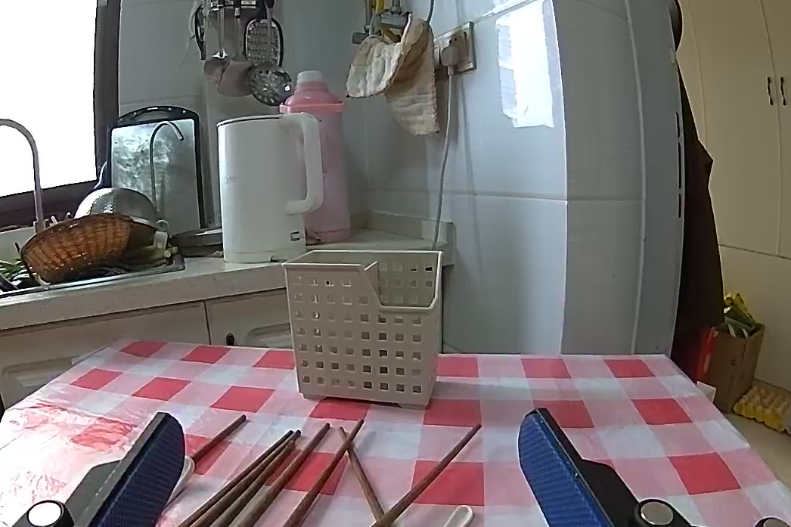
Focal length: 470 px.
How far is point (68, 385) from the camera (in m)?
0.521
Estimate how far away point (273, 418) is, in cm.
45.0
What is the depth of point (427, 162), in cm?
89.8
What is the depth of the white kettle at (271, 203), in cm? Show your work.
True size ≈ 24.2 cm
Edge pixels: (267, 116), (275, 259)
Size in pixels = √((275 − 267)² + (259 − 116)²) = 143 px
Depth = focal length × true size ÷ size in pixels = 470 × 24.2 ÷ 143 = 79.5 cm
